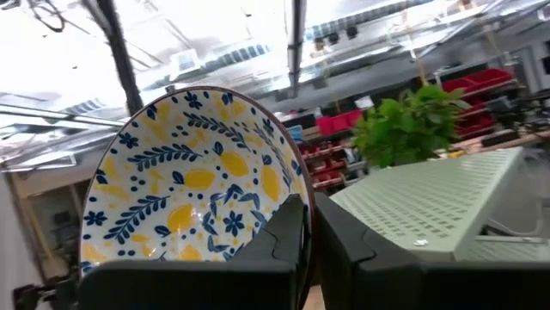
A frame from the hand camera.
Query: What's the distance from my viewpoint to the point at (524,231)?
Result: 2.643 m
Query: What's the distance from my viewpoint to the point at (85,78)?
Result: 3.969 m
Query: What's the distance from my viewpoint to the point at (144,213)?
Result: 0.159 m
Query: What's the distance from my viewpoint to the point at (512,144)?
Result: 2.586 m
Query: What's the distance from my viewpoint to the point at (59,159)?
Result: 4.874 m
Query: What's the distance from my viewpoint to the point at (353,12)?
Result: 4.383 m
